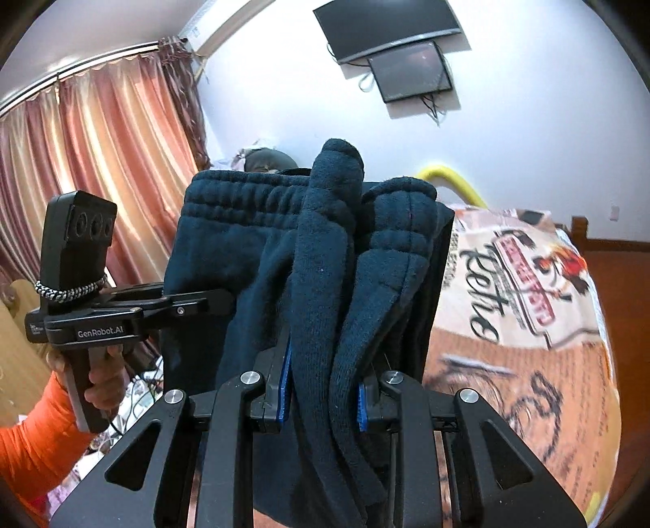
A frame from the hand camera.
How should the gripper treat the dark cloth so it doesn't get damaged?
Grip it gently, without yanking.
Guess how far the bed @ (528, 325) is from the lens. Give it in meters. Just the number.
0.299
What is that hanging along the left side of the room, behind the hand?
Striped curtains
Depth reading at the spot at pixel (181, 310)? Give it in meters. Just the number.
0.144
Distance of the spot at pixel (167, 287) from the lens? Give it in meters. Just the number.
0.159
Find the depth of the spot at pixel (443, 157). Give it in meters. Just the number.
1.173
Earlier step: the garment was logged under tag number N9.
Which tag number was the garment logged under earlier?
The garment was logged under tag number N9.
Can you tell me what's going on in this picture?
A black two-jawed gripper holds up a dark blue garment in a room with striped curtains, a patterned bed cover and a screen on the wall, while a hand in an orange sleeve grips a black device at the left.
